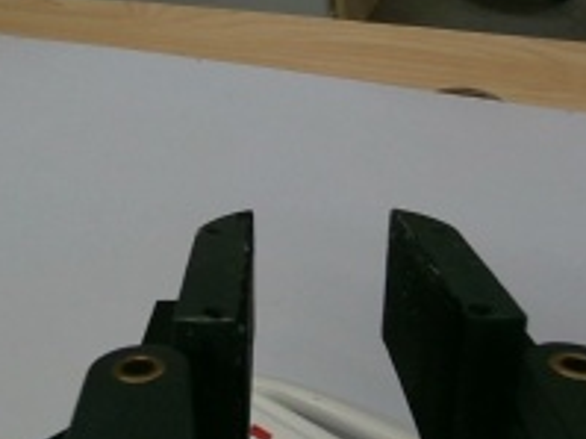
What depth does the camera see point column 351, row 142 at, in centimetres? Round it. 30 centimetres
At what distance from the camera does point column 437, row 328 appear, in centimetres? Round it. 9 centimetres
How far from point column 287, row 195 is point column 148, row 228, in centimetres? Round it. 6 centimetres
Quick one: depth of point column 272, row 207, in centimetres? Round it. 27 centimetres
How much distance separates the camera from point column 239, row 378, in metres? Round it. 0.08 metres
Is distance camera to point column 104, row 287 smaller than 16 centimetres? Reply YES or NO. NO
